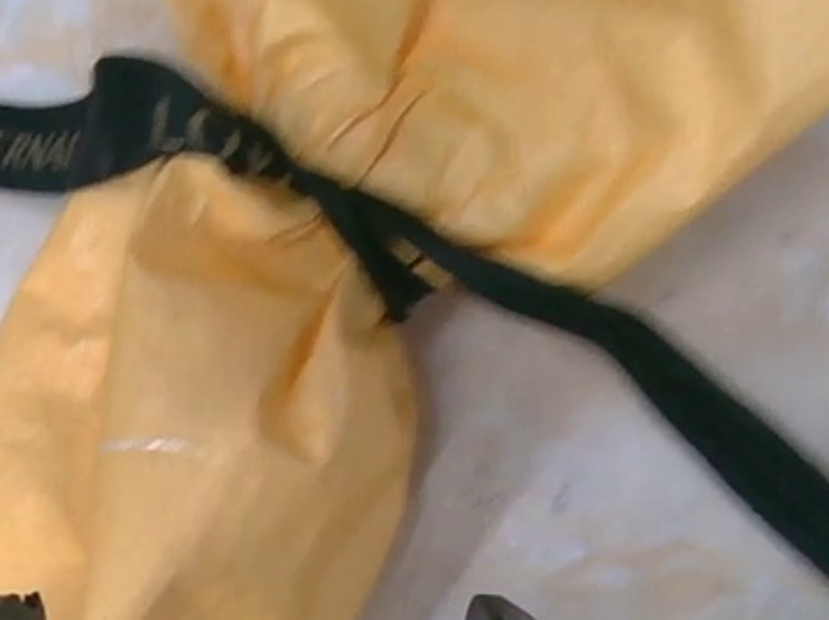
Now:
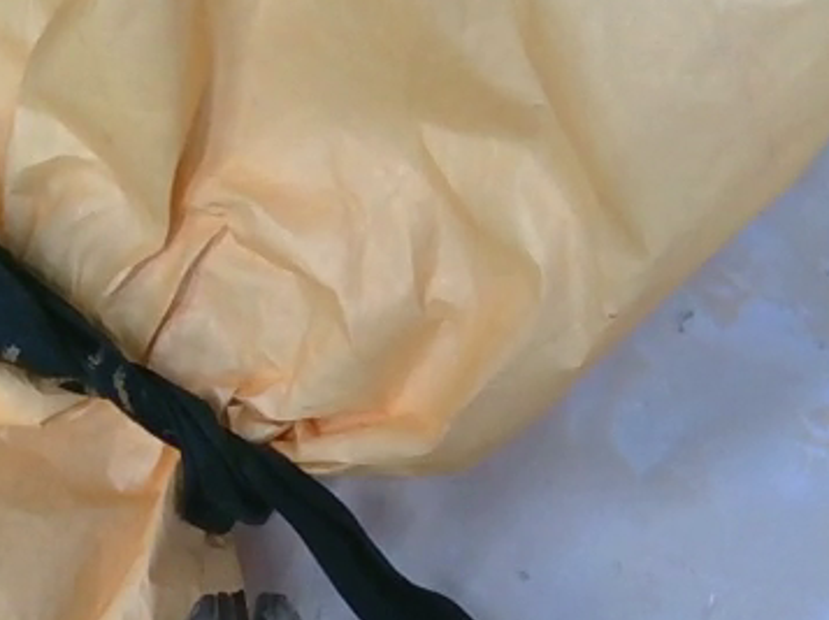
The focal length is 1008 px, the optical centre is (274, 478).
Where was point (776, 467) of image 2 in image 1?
out of view
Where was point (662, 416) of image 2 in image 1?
out of view
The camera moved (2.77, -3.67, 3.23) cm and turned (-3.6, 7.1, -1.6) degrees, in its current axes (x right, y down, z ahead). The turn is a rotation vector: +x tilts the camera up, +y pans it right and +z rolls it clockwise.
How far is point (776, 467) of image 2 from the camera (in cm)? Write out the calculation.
Match in image 1: out of view, so can't triangulate
Depth ~ 17.7 cm
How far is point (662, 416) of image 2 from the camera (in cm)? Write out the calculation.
Match in image 1: out of view, so can't triangulate
Depth ~ 18.1 cm
